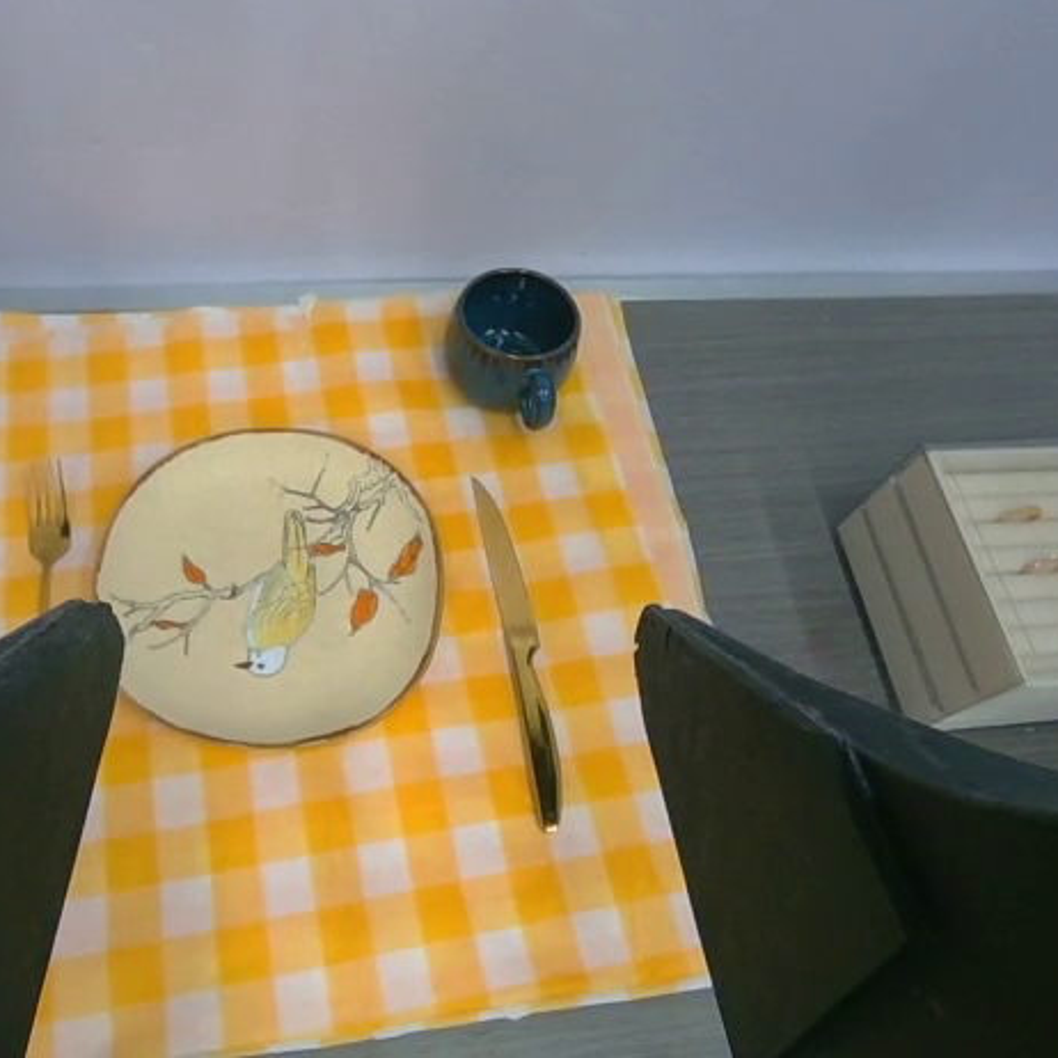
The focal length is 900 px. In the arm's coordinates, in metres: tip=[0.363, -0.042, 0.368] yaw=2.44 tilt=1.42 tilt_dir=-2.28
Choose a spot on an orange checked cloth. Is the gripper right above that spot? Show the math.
Orange checked cloth: at (360, 885)
Spot straight below the gripper: (343, 911)
Gap right in the picture ≈ 0.008 m
Gap up in the picture ≈ 0.012 m
Picture right, in the arm's axes = (cos(yaw), sin(yaw)) = (cos(2.44), sin(2.44)) = (-0.764, 0.645)
Picture up, in the arm's axes = (-sin(yaw), cos(yaw)) = (-0.645, -0.764)
Move = gap right * picture right + gap up * picture up = 0.008 * (-0.764, 0.645) + 0.012 * (-0.645, -0.764) = (-0.014, -0.004) m
Target = tip + move = (0.363, -0.042) + (-0.014, -0.004) = (0.349, -0.046) m
Length of the move = sqrt((-0.014)^2 + (-0.004)^2) = 0.015 m
Lined up (within 0.02 m)? 0.015 < 0.02, so yes
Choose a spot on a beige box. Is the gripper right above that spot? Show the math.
Beige box: at (985, 548)
Spot straight below the gripper: (343, 911)
Gap right in the picture ≈ 0.331 m
Gap up in the picture ≈ 0.161 m
Picture right, in the arm's axes = (cos(yaw), sin(yaw)) = (cos(2.44), sin(2.44)) = (-0.764, 0.645)
Picture up, in the arm's axes = (-sin(yaw), cos(yaw)) = (-0.645, -0.764)
Move = gap right * picture right + gap up * picture up = 0.331 * (-0.764, 0.645) + 0.161 * (-0.645, -0.764) = (-0.357, 0.090) m
Target = tip + move = (0.363, -0.042) + (-0.357, 0.090) = (0.006, 0.048) m
Length of the move = sqrt((-0.357)^2 + 0.090^2) = 0.368 m
Lined up (within 0.02 m)? 0.368 >= 0.02, so no
